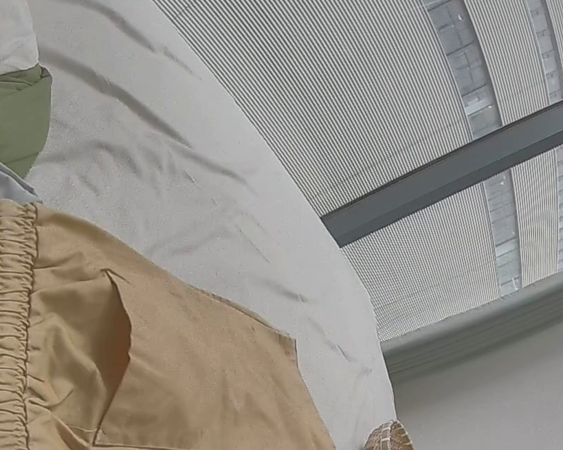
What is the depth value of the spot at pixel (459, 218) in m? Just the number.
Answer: 1.55
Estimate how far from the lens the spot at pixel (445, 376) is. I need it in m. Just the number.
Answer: 1.93
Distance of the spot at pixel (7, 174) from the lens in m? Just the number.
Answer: 0.21
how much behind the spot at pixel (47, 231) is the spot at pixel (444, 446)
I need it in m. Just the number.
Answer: 1.50
